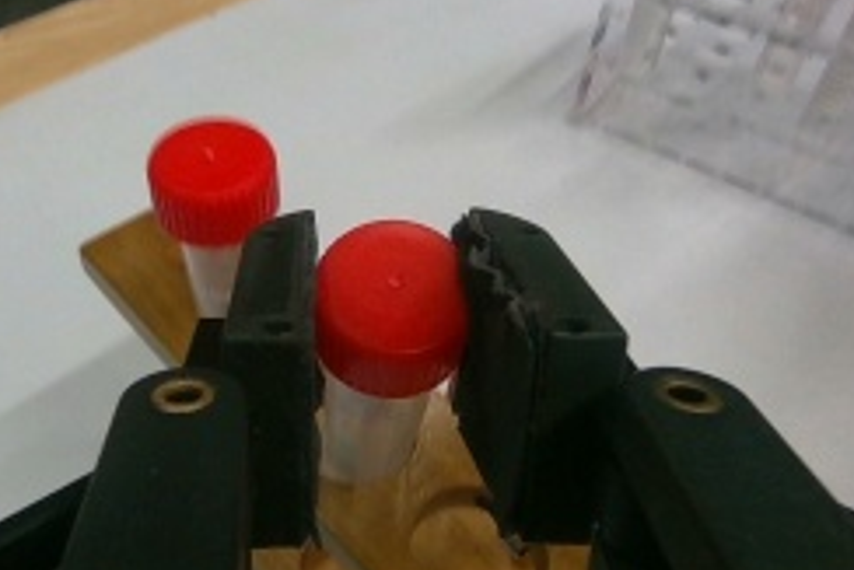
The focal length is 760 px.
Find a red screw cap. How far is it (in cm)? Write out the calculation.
Position in the image: (393, 309)
Edges: (390, 222), (390, 396)
Size in the image = 396 − 222 = 174 px
True size ≈ 2.1 cm
Depth = focal length × true size ÷ size in the image = 760 × 2.1 ÷ 174 = 9.2 cm
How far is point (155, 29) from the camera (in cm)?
43.5
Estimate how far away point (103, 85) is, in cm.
36.2
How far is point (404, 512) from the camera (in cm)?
13.0
